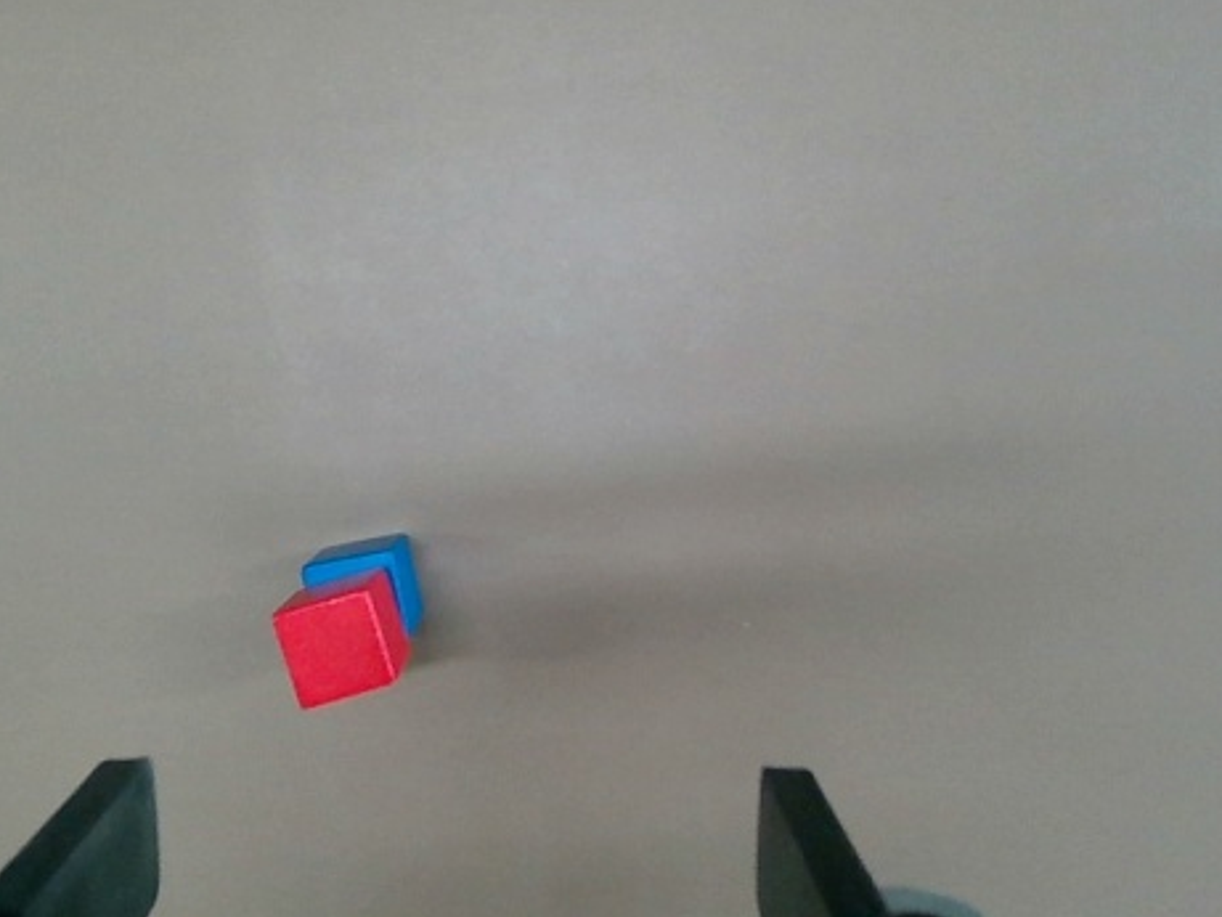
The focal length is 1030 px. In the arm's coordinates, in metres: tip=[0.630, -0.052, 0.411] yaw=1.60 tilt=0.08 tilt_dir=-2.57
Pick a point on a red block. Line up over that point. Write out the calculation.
Red block: pixel (343, 634)
Spot straight below the gripper: (541, 488)
Gap right in the image ~ -0.092 m
Gap up in the image ~ -0.056 m
Image right, in the arm's axes = (cos(yaw), sin(yaw)) = (cos(1.60), sin(1.60)) = (-0.029, 1.000)
Image up, in the arm's axes = (-sin(yaw), cos(yaw)) = (-1.000, -0.029)
Move = gap right * image right + gap up * image up = -0.092 * (-0.029, 1.000) + (-0.056) * (-1.000, -0.029) = (0.059, -0.090) m
New position = tip + move = (0.630, -0.052) + (0.059, -0.090) = (0.689, -0.142) m
Length of the move = sqrt(0.059**2 + (-0.090)**2) = 0.108 m
Lined up already (within 0.02 m)? 0.108 >= 0.02, so no
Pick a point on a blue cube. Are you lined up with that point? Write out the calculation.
Blue cube: pixel (388, 555)
Spot straight below the gripper: (541, 488)
Gap right in the image ~ -0.079 m
Gap up in the image ~ -0.029 m
Image right, in the arm's axes = (cos(yaw), sin(yaw)) = (cos(1.60), sin(1.60)) = (-0.029, 1.000)
Image up, in the arm's axes = (-sin(yaw), cos(yaw)) = (-1.000, -0.029)
Move = gap right * image right + gap up * image up = -0.079 * (-0.029, 1.000) + (-0.029) * (-1.000, -0.029) = (0.031, -0.078) m
New position = tip + move = (0.630, -0.052) + (0.031, -0.078) = (0.661, -0.130) m
Length of the move = sqrt(0.031**2 + (-0.078)**2) = 0.084 m
Lined up (within 0.02 m)? 0.084 >= 0.02, so no
